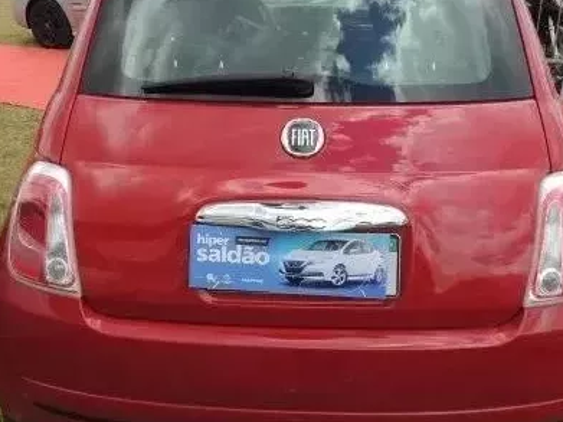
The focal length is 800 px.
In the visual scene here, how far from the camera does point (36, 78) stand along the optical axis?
840cm

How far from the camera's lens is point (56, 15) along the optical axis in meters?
10.0

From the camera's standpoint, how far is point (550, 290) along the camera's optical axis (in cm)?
191

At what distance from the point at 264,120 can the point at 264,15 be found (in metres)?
0.39

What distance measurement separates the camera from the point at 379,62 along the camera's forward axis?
208 cm

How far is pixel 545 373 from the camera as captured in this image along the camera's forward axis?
6.25 feet

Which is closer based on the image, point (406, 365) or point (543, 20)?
point (406, 365)

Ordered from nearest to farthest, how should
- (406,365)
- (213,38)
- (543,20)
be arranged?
(406,365) < (213,38) < (543,20)

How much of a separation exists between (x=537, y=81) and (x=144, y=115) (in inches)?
40.7

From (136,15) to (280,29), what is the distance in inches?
15.7

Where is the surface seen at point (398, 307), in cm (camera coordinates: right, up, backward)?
(27, -22, -186)

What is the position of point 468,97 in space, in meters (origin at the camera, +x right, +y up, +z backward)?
(0.48, 0.29, -2.04)

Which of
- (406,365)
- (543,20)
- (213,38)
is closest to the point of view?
(406,365)

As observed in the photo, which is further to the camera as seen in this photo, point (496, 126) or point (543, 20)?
point (543, 20)

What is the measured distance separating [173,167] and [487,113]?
0.79 meters

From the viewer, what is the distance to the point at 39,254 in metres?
1.98

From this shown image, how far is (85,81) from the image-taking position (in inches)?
83.4

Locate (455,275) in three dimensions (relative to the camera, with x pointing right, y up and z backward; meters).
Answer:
(0.40, -0.15, -1.86)

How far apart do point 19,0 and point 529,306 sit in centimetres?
968

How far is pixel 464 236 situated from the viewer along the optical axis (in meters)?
1.87

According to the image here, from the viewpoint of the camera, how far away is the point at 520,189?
191 centimetres

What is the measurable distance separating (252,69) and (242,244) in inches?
19.4

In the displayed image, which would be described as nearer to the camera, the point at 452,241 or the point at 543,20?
the point at 452,241
